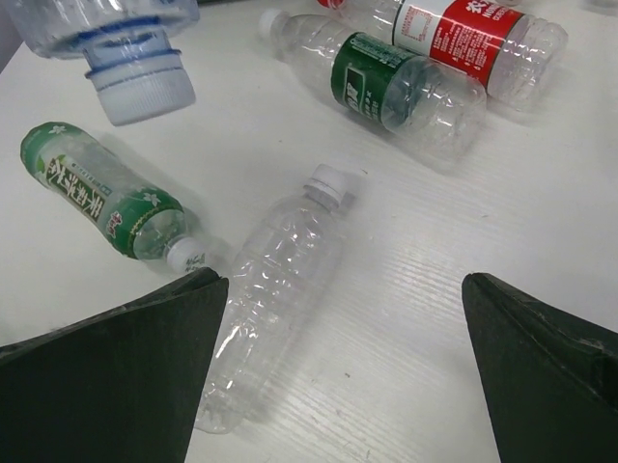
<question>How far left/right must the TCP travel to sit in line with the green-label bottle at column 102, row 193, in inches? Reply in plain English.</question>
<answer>Relative to the jaws, the side-to-side position of the green-label bottle at column 102, row 193 is 8.1 in to the left.</answer>
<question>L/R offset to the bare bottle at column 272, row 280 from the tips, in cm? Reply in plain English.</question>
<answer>The lateral shift required before the jaws line up with the bare bottle at column 272, row 280 is 5.8 cm to the left.</answer>
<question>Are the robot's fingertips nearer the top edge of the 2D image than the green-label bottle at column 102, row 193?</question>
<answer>No.</answer>
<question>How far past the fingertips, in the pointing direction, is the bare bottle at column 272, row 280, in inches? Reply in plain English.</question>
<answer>Depth-wise, along the approach, the bare bottle at column 272, row 280 lies in front of the fingers by 3.8 in.</answer>
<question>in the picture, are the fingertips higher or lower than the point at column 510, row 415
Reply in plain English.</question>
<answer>In the picture, the fingertips appear higher than the point at column 510, row 415.</answer>
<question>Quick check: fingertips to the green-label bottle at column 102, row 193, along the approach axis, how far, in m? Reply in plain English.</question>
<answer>The forward distance from the fingertips along the gripper's pointing direction to the green-label bottle at column 102, row 193 is 0.165 m.</answer>
